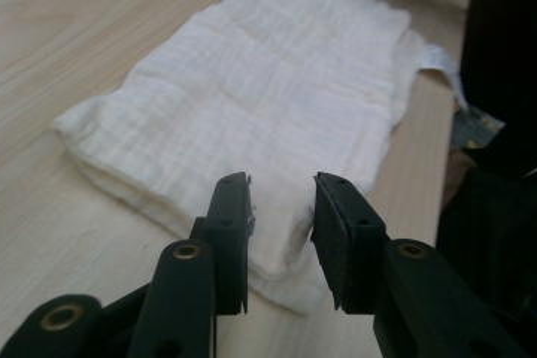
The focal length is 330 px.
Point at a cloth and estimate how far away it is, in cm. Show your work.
Location: (267, 96)
Edges: (134, 69), (375, 172)
Apparent size = √((375 - 134)² + (172 - 69)²) = 262 px
Real size ≈ 14.5 cm
Distance = focal length · real size / apparent size = 330 · 14.5 / 262 = 18.3 cm
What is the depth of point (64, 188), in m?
0.133
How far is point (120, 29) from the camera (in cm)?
18.7
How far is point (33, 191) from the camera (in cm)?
12.8
